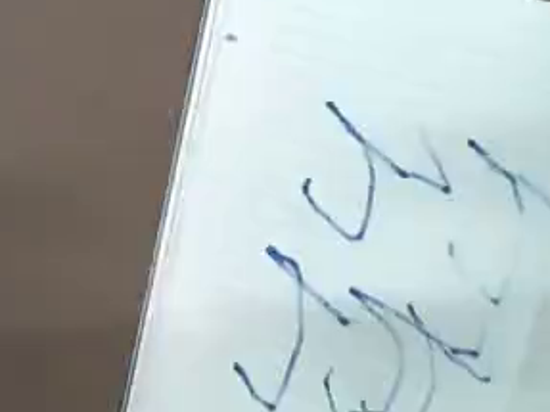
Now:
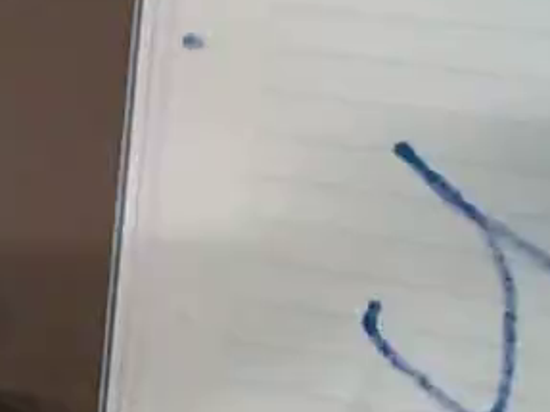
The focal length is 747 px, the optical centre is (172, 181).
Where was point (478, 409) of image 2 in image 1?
[352, 231]
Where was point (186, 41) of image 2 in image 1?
[227, 37]
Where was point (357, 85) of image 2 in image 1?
[311, 71]
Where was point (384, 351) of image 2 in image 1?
[310, 202]
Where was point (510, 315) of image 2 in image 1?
[371, 187]
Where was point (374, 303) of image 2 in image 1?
[308, 179]
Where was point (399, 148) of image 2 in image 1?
[328, 104]
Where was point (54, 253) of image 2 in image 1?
[147, 142]
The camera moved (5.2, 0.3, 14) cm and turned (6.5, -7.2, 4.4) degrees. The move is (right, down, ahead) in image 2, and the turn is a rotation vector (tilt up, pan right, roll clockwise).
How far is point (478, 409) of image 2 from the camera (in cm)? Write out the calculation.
Match in image 1: (352, 231)
Lens distortion: small
Corrected for the turn = (352, 231) rotated by (-6.5, 7.2, -4.4) degrees = (465, 302)
Shift in y = 302 − 409 = -107 px
Pixels from centre = 302 − 181 = 121 px
Depth = (focal length × move down − pixels from centre × move ahead) / shift = (747 × 0.3 − 121 × 14) / (-107) = (224.1 − 1694) / (-107) = -1469.9 / (-107) = 13.7 cm
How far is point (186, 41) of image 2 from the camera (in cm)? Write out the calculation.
Match in image 1: (227, 37)
Lens distortion: small
Corrected for the turn = (227, 37) rotated by (-6.5, 7.2, -4.4) degrees = (313, 114)
Shift in x = 313 − 186 = 127 px
Pixels from centre = 313 − 172 = 141 px
Depth = (focal length × move right − pixels from centre × move ahead) / shift = (747 × 5.2 − 141 × 14) / 127 = (3884.4 − 1974) / 127 = 1910.4 / 127 = 15.0 cm
